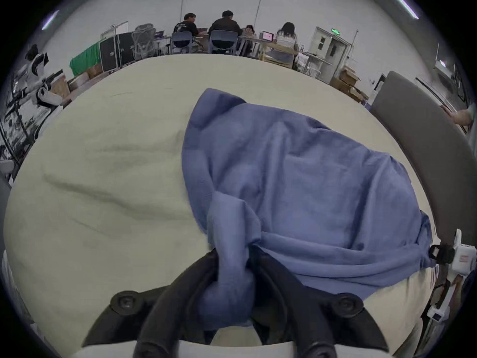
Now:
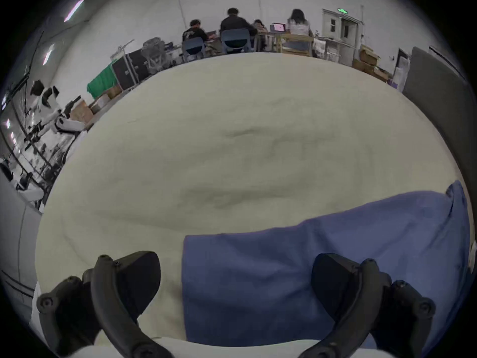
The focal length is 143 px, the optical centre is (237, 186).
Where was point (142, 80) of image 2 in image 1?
[124, 64]
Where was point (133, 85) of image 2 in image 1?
[115, 68]
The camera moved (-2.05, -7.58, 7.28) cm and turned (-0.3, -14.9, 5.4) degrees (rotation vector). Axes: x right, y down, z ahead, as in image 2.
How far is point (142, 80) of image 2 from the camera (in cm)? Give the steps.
In image 1: (124, 64)
Lens distortion: too large to triangulate
Estimated depth ~ 304.5 cm
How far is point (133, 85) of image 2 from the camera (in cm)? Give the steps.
In image 1: (115, 68)
Lens distortion: too large to triangulate
Estimated depth ~ 287.1 cm
